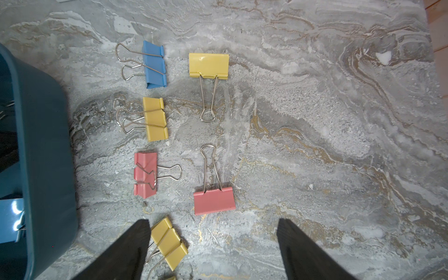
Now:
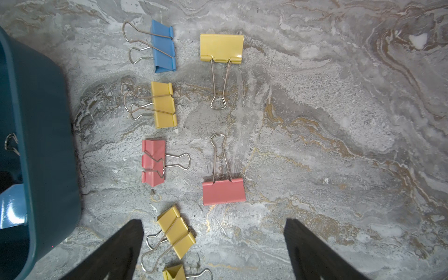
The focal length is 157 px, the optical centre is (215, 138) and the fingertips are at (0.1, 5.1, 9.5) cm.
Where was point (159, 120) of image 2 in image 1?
[151, 134]
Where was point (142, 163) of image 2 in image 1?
[135, 176]
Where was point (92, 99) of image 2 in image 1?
[85, 114]
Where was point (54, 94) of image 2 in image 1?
[51, 108]
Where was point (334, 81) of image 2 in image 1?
[312, 94]
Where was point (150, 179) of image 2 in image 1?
[142, 191]
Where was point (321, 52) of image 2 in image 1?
[300, 68]
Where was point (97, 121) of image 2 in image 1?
[90, 135]
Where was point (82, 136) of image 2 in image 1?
[74, 150]
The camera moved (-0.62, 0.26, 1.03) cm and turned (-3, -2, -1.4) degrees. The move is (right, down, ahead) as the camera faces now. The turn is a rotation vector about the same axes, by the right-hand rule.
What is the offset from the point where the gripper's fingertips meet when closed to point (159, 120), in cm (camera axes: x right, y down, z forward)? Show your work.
In image 1: (151, 134)
Lens distortion: small
With the camera's turn undone = (151, 134) rotated by (3, 2, 1.4) degrees = (157, 124)
Shift in y = 124 - 120 = 4 px, too small to triangulate
Depth ≈ 18.4 cm
Right of the camera ≈ -6.5 cm
Down from the camera ≈ -1.9 cm
From the fingertips = (right, down, depth) - fingertips = (-6.5, -1.9, 18.4) - (0.1, 5.1, 9.5) = (-6.6, -7.0, 8.9) cm
If I closed now, would that point be between the fingertips? no
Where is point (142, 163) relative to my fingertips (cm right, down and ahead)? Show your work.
In image 1: (135, 176)
Lens distortion: small
With the camera's turn undone = (135, 176) rotated by (3, 2, 1.4) degrees = (142, 165)
Shift in y = 165 - 163 = 2 px, too small to triangulate
Depth ≈ 19.9 cm
Right of the camera ≈ -9.1 cm
Down from the camera ≈ 3.0 cm
From the fingertips = (right, down, depth) - fingertips = (-9.1, 3.0, 19.9) - (0.1, 5.1, 9.5) = (-9.2, -2.1, 10.4) cm
If I closed now, would that point be between the fingertips? no
